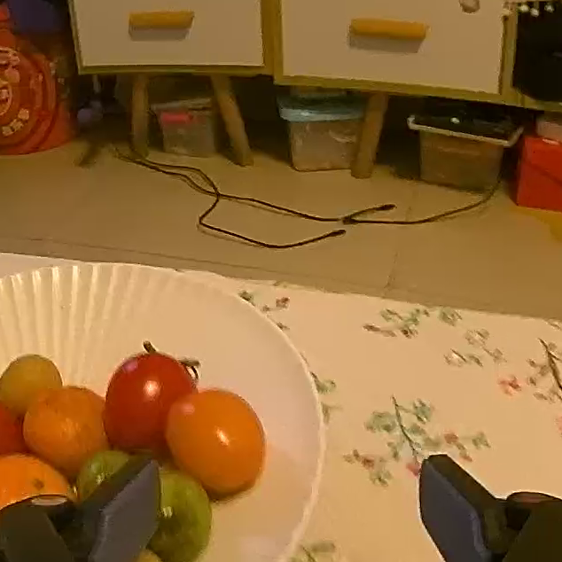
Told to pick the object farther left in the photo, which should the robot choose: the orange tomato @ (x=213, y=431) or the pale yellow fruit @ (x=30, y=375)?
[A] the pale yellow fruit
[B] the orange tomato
[A] the pale yellow fruit
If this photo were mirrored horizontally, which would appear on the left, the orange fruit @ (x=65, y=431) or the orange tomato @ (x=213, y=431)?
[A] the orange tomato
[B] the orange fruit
[A] the orange tomato
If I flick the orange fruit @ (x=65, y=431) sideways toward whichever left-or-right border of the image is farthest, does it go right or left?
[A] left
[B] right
[B] right
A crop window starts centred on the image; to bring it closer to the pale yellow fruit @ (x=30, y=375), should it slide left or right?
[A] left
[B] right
[A] left
